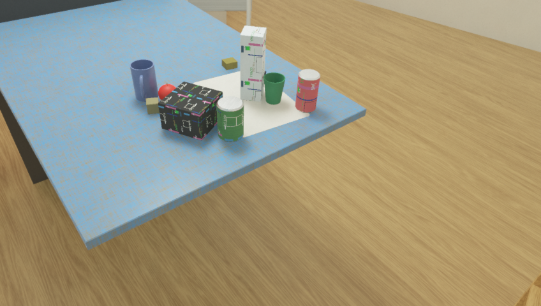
Which is the more faraway one, the block @ [152, 105] or the spot at pixel [458, 136]?
=> The spot at pixel [458, 136]
camera to the cup @ [274, 88] longer than camera to the can @ [230, 118]?
=> Yes
Estimate the true distance between the block @ [152, 105] and the can @ [230, 118].
=> Roughly 0.28 metres
Could you estimate how far the spot at pixel [188, 125] is from the camera?
=> Roughly 1.13 metres
